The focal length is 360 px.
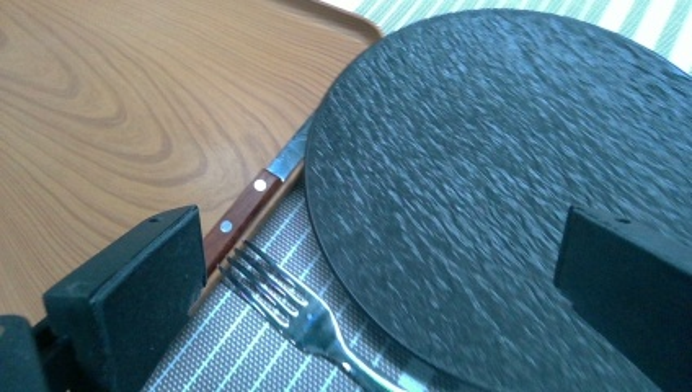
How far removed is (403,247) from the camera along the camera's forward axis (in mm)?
161

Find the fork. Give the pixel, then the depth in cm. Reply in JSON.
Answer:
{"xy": [301, 316], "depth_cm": 16.7}

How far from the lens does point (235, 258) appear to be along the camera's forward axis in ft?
0.59

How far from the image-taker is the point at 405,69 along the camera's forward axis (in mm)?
204

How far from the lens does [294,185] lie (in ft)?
0.65

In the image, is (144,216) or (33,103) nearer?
(144,216)

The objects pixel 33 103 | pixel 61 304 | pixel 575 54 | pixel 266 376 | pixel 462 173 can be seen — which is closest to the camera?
pixel 61 304

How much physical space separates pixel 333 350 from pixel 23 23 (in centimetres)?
33.5

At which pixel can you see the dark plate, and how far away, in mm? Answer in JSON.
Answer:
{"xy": [508, 182], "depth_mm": 176}

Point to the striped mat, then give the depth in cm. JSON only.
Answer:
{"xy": [247, 343], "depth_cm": 16.4}

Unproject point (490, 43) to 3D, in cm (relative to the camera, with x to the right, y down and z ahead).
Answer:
(8.6, -9.0, 20.8)

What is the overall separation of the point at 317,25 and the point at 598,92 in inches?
7.04

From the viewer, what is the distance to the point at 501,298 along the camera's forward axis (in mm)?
150

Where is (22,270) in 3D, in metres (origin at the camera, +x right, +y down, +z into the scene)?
(-0.171, 0.040, 0.186)

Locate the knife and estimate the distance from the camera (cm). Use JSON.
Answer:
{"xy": [253, 200], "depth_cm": 18.3}

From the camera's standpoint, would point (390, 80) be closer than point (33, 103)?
Yes

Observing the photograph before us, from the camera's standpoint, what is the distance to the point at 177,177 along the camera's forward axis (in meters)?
0.20

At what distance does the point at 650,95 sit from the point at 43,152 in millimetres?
348

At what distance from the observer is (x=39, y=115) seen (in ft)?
0.76

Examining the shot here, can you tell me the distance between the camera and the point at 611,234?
0.07 metres
